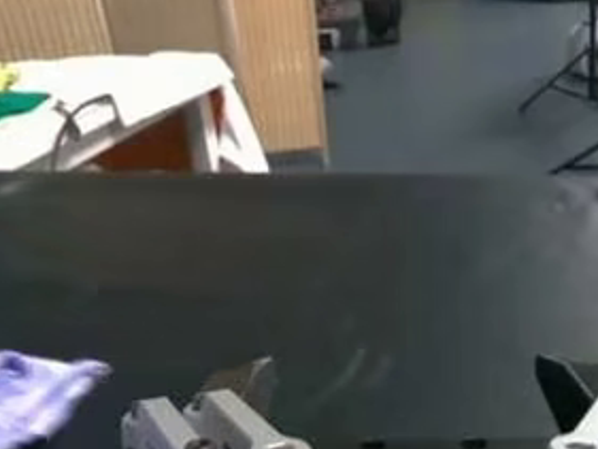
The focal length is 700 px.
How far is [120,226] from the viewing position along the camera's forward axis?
1.995 ft

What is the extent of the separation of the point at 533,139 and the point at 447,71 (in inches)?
50.85

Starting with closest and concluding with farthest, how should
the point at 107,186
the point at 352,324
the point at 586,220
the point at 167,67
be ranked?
the point at 352,324 → the point at 586,220 → the point at 107,186 → the point at 167,67

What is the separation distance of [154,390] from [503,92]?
3401mm

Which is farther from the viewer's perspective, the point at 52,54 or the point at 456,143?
the point at 456,143

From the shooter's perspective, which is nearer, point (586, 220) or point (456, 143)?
point (586, 220)

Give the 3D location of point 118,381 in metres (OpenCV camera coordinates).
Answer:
(-0.100, 0.088, 0.408)

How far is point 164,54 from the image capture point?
130.6 centimetres

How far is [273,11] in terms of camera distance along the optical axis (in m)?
2.564

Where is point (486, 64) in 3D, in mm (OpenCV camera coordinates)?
(1115, -947, 4038)

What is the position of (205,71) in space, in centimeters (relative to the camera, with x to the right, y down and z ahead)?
(-15.9, -26.7, 123.6)

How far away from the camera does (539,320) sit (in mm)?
387

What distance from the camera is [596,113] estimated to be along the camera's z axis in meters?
3.008

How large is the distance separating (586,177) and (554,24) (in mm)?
4669

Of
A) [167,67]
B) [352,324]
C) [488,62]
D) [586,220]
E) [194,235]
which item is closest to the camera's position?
[352,324]

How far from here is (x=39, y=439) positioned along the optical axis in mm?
374

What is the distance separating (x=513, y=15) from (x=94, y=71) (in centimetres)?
466.5

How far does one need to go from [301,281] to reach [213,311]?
0.198 ft

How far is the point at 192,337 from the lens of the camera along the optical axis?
1.436 feet

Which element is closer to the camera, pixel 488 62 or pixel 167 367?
pixel 167 367

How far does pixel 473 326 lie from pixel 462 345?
1.9cm

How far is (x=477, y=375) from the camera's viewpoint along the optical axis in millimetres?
356

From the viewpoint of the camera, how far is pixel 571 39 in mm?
3647
